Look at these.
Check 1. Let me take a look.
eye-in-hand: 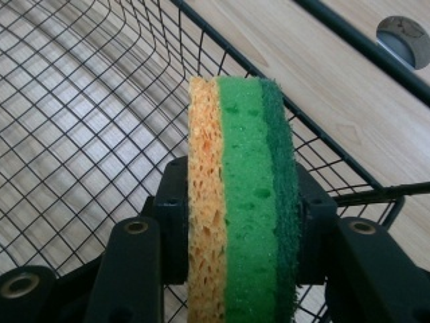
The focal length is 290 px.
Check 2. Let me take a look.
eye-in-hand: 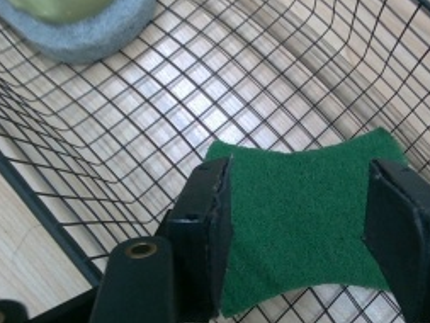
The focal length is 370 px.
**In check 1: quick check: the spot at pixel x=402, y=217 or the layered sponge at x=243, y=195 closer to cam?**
the layered sponge at x=243, y=195

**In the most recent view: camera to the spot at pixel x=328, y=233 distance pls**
approximately 15.5cm

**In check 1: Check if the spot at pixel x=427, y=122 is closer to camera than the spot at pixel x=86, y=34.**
no

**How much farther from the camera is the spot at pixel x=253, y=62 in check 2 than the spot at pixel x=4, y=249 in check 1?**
6.3cm

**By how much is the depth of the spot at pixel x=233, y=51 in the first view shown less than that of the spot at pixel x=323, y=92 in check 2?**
8.5cm

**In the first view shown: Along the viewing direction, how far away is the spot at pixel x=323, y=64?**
approximately 21.6cm

